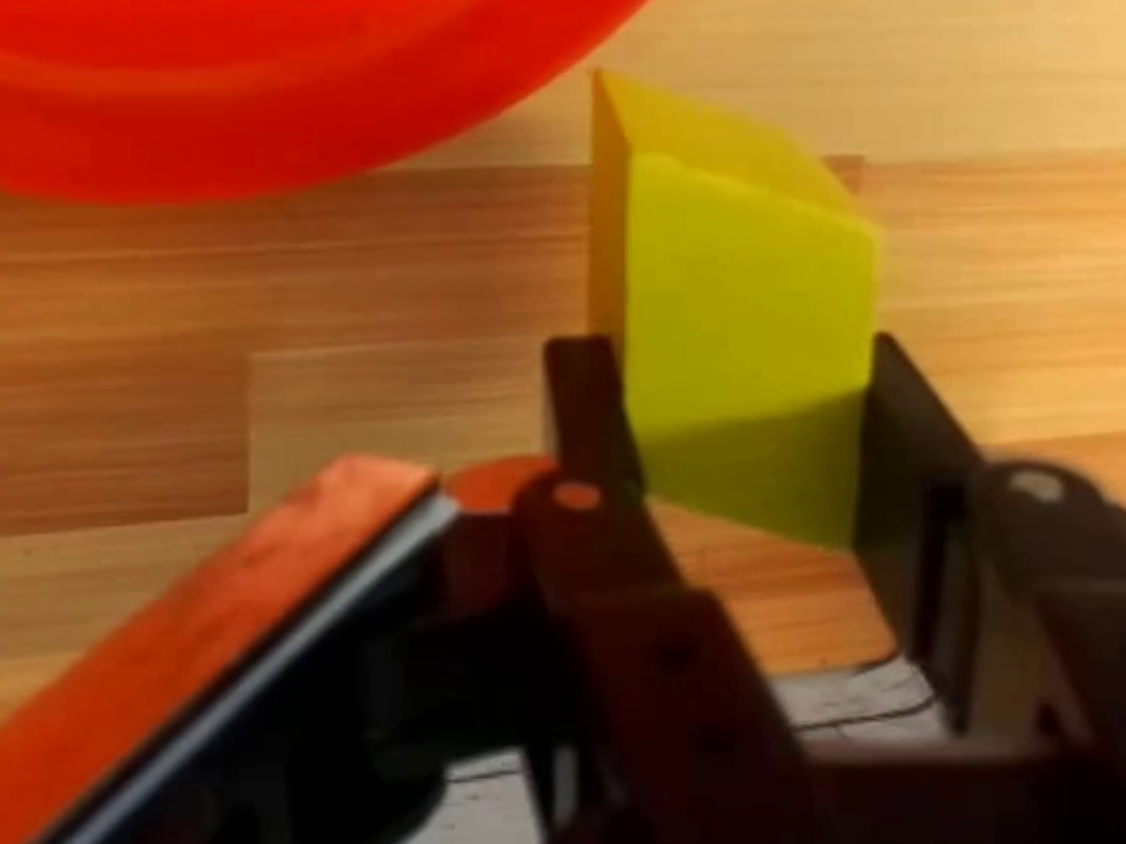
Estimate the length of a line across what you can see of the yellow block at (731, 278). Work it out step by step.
Physical size ~ 4.8 cm
Edges: (721, 514), (738, 116)
Size in pixels = sqrt((738 - 721)**2 + (514 - 116)**2) = 398 px
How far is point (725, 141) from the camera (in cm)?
16.4
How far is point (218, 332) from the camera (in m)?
0.222
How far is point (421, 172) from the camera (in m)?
0.220
